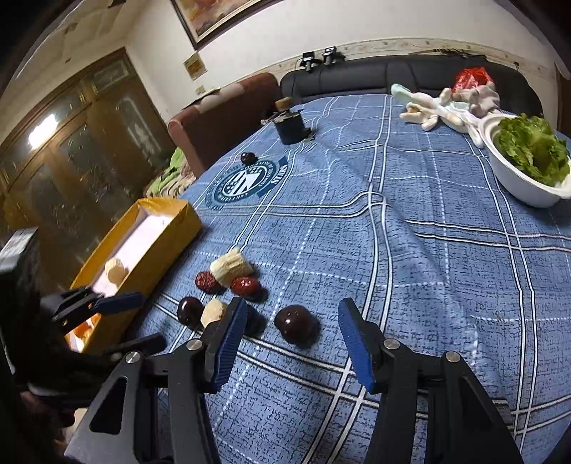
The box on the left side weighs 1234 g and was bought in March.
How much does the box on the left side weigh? The box on the left side weighs 1234 g.
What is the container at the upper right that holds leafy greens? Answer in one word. Bowl
depth from camera for the point at x=239, y=126 The point at x=239, y=126 sits about 1.343 m away.
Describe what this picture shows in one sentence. A black gripper reaches over a table covered with a blue checked cloth, where small dark, reddish and pale items lie near a yellow box, with a white bowl of leafy greens at the far right.
Need to know if the point at x=359, y=276 is further from the camera than the point at x=417, y=156. Yes or no? no
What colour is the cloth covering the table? The cloth is blue with a pattern of lighter lines.
Which has the lower depth value, the yellow-rimmed box located at x=168, y=243 or the point at x=234, y=382? The point at x=234, y=382 is in front.
